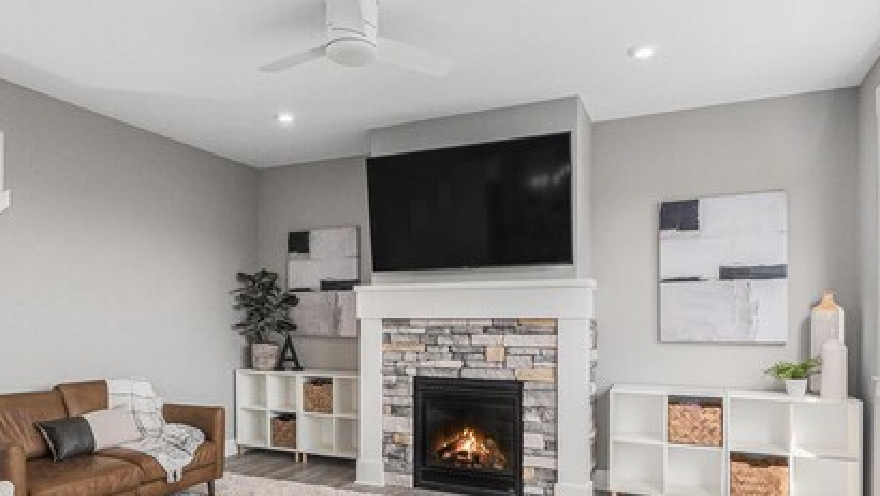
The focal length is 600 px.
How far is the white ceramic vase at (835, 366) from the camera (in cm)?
366.6
